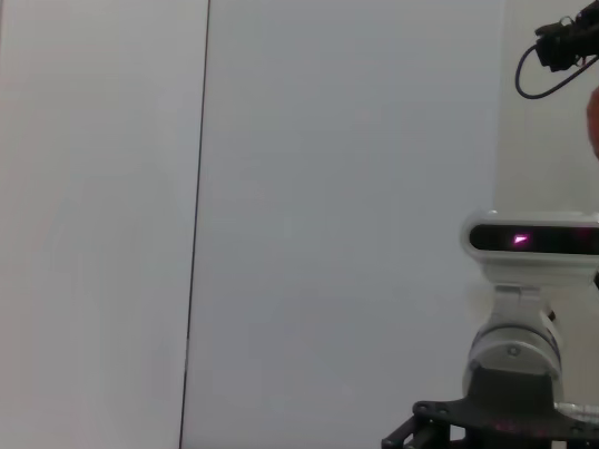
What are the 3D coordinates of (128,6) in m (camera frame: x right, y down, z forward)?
(-0.173, -0.221, 0.691)

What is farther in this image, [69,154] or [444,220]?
[444,220]

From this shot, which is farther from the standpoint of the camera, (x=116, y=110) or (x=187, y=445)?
(x=187, y=445)

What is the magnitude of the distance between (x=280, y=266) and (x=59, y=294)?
314 mm

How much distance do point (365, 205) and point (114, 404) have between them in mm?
371

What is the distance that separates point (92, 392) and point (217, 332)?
22.3 cm

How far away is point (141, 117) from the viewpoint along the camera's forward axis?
2.393 ft

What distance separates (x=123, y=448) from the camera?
72.4 cm

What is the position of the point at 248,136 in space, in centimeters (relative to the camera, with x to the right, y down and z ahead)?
(-6.5, -11.3, 86.9)

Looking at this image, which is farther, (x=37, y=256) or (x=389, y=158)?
(x=389, y=158)

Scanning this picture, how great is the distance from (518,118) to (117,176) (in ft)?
2.498

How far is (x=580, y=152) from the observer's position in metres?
1.179

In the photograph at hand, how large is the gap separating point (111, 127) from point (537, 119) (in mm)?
785

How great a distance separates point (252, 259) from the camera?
857 mm

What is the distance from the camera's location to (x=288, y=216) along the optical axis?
2.795ft

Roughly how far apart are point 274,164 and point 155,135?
166 mm

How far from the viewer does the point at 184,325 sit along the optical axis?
85.5cm

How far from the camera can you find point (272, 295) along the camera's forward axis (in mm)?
849

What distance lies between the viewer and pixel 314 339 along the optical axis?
836 millimetres

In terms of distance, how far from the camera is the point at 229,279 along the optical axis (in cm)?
86.1

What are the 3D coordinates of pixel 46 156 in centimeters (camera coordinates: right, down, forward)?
(-21.4, -5.8, 57.2)
